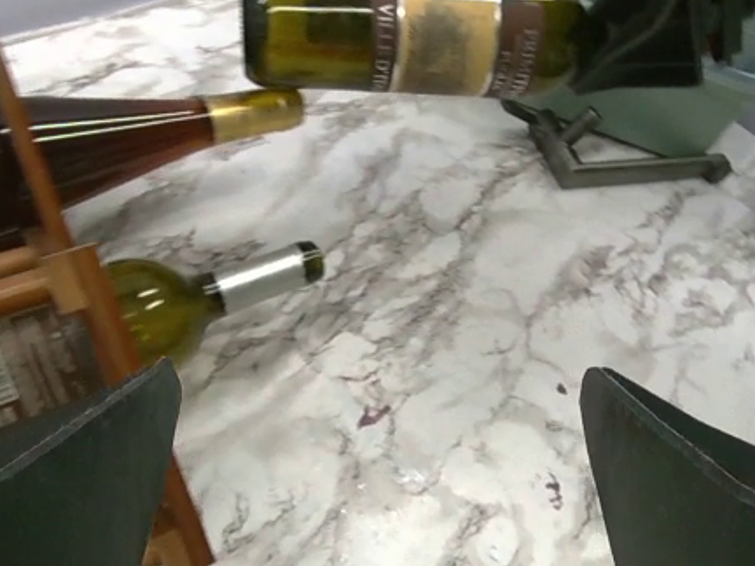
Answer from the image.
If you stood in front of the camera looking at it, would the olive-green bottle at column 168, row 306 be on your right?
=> yes
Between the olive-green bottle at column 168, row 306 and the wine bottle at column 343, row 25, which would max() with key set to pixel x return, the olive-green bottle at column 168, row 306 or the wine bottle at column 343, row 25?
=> the wine bottle
